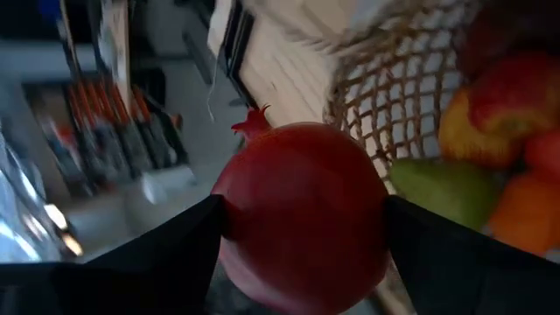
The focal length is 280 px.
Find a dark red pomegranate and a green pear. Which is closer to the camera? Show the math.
Dark red pomegranate: pixel (301, 214), depth ~ 9.3 cm
Green pear: pixel (446, 189), depth ~ 24.6 cm
Depths: 9.3 < 24.6
Closer to the camera: dark red pomegranate
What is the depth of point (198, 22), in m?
2.930
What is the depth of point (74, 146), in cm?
390.4
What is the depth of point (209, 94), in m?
3.136
